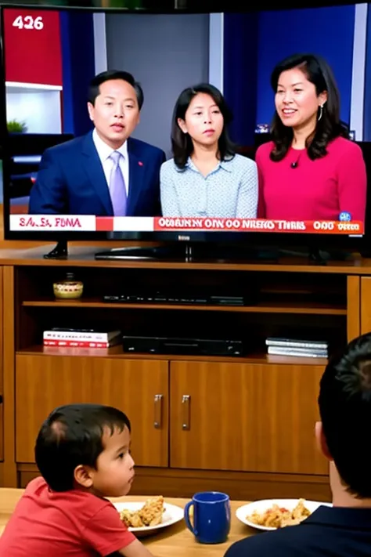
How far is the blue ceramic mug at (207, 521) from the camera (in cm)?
201.0
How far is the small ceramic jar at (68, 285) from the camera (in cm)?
381.2
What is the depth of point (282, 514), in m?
2.074
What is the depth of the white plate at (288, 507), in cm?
215.8
